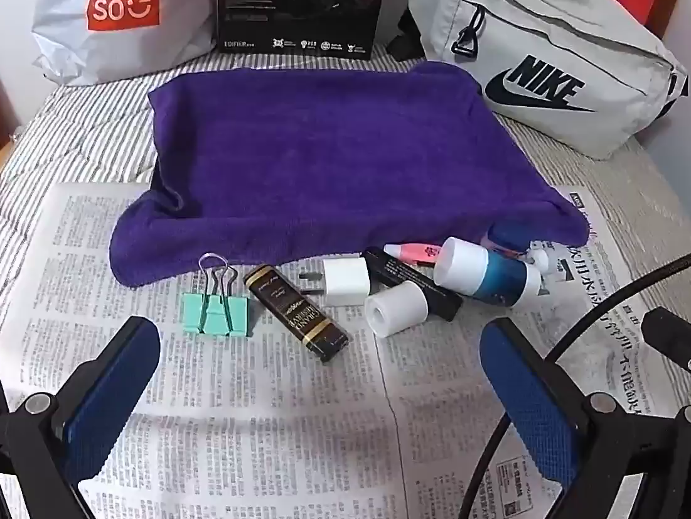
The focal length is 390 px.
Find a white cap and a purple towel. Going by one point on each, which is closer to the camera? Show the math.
White cap: pixel (397, 308), depth ≈ 22.9 cm
Purple towel: pixel (275, 166), depth ≈ 33.4 cm
Comparison: 22.9 < 33.4
Closer: white cap
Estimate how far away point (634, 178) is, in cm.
41.2
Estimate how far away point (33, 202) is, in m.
0.285
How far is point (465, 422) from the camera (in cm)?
20.0
